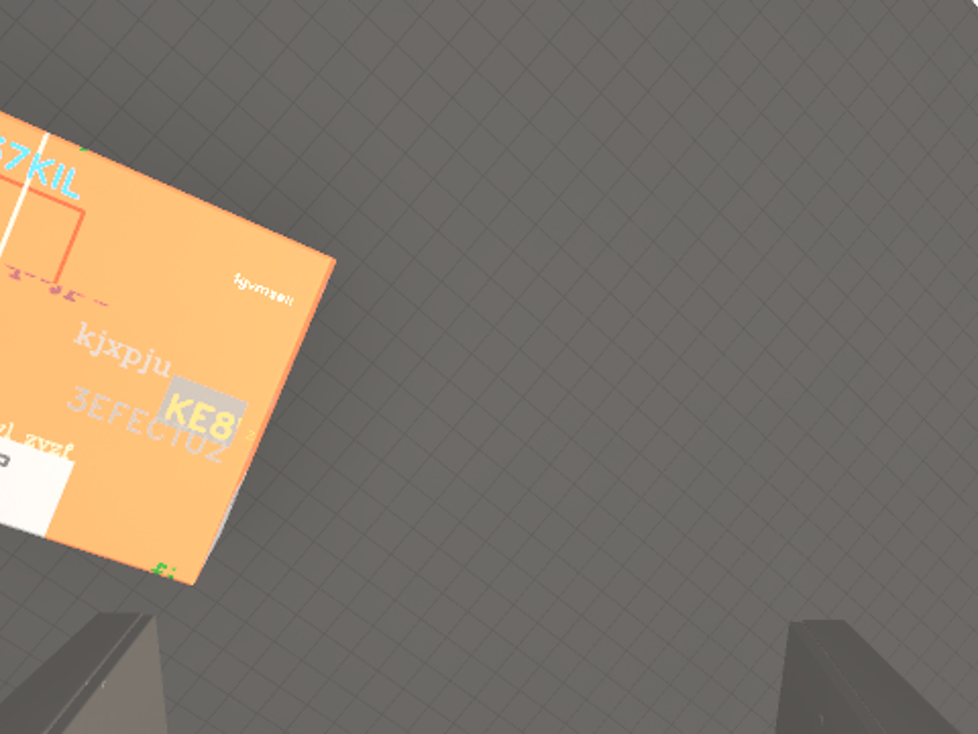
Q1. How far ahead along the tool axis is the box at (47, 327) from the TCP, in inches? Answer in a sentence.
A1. The forward distance from the fingertips along the tool axis to the box at (47, 327) is 2.8 in.

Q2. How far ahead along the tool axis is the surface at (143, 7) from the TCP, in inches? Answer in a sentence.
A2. The forward distance from the fingertips along the tool axis to the surface at (143, 7) is 4.6 in.

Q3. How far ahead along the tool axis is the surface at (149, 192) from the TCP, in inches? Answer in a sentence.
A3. The forward distance from the fingertips along the tool axis to the surface at (149, 192) is 3.1 in.

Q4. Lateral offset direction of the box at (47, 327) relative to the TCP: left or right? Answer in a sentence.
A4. In the photo, the box at (47, 327) is found to the left of the gripper.

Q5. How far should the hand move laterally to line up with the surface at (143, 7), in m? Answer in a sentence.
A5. The arm's lateral step to align the jaws with the surface at (143, 7) is 0.086 m left.

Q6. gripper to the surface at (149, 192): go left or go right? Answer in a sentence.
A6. Relative to my fingers, the surface at (149, 192) is on my left.

